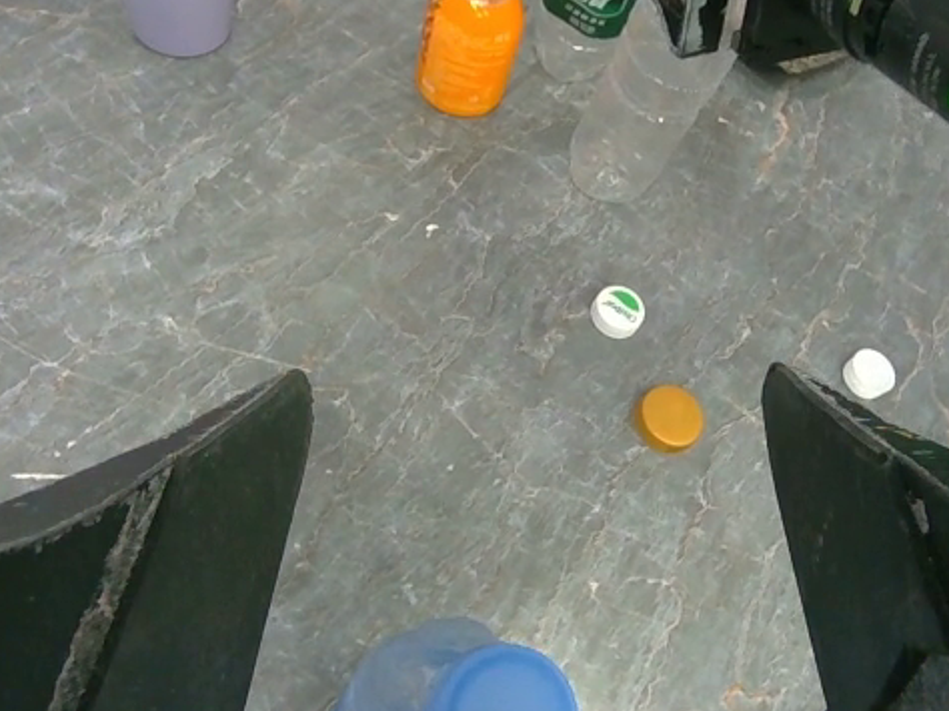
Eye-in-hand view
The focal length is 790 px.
> Would lifting the white cap @ (617, 307) straight up in the picture leave it on the right side of the image?
yes
> If someone said the short orange bottle @ (475, 19) is farther from the camera than the translucent blue bottle @ (443, 697), would they be right or wrong?
right
> Moving straight from the camera at a steady speed, which of the translucent blue bottle @ (443, 697) or the short orange bottle @ (475, 19) would be reached sooner?
the translucent blue bottle
> Viewing this photo on a small screen that starts at the top and scrolls down, which of the white cap @ (617, 307) or the short orange bottle @ (475, 19) comes into view last?
the white cap
> If the white cap @ (617, 307) and the translucent blue bottle @ (443, 697) swapped places, which one would move rightward in the picture, the white cap @ (617, 307) or the translucent blue bottle @ (443, 697)?
the translucent blue bottle
